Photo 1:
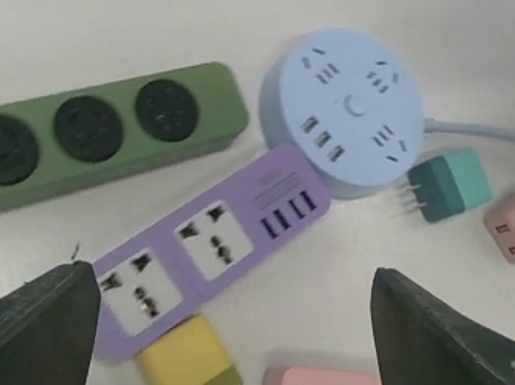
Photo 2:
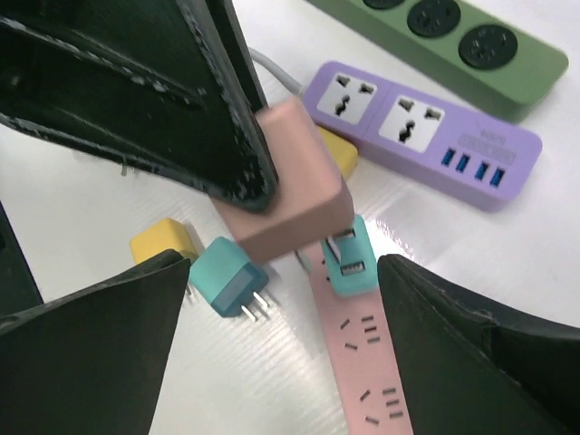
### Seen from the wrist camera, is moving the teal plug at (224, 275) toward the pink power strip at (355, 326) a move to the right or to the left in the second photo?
right

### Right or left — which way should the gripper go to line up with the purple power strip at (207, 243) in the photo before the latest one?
left

